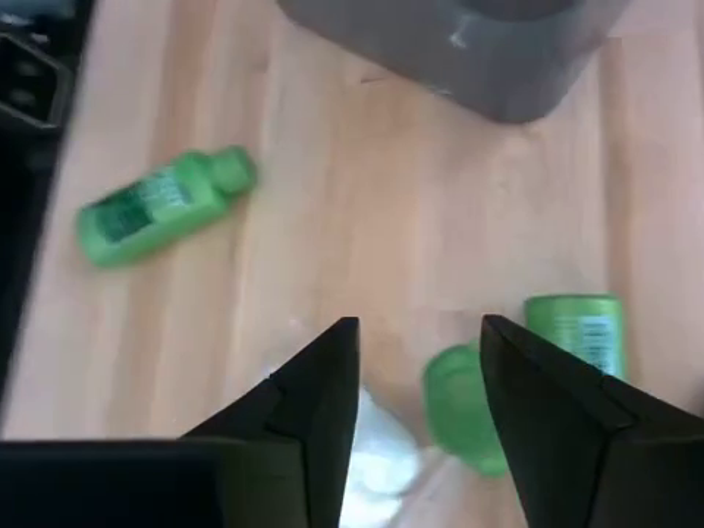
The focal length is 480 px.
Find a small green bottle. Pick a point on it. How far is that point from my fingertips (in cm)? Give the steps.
Where the fingertips would meet: at (430, 341), depth ≈ 10.9 cm
Small green bottle: at (176, 200), depth ≈ 24.0 cm
Forward = object depth - fingertip depth = 24.0 - 10.9 = 13.1 cm
Right of the fingertips ≈ -11.5 cm
Down from the fingertips ≈ -4.9 cm
Straight-line distance = sqrt(forward^2 + right^2 + down^2) = sqrt(13.1^2 + (-11.5)^2 + (-4.9)^2) = 18.1 cm
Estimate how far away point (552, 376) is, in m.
0.077
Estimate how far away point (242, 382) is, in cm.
23.5
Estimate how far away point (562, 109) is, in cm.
22.6
